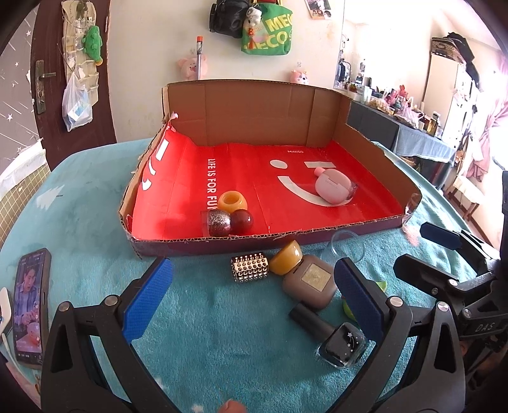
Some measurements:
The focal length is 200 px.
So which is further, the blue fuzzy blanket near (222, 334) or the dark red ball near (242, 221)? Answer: The dark red ball
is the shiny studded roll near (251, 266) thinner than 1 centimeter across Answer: No
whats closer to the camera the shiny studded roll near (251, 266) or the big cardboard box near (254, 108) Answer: The shiny studded roll
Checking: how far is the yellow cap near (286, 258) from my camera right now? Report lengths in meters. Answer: Roughly 0.166 meters
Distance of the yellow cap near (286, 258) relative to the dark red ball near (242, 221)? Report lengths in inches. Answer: Roughly 2.5 inches
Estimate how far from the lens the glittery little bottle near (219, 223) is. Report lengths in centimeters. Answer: Roughly 19.4 centimeters
